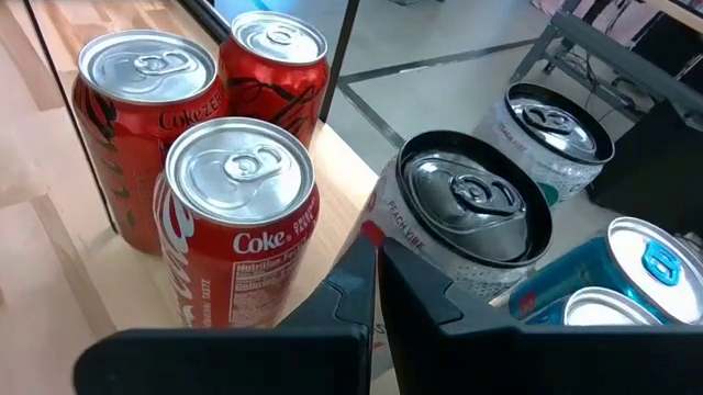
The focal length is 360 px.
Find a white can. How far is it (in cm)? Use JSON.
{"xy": [535, 125], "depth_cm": 15.7}
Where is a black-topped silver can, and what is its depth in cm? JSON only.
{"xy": [455, 202], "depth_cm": 11.5}
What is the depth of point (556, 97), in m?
0.178
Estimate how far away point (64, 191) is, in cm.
28.5
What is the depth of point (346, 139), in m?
1.711
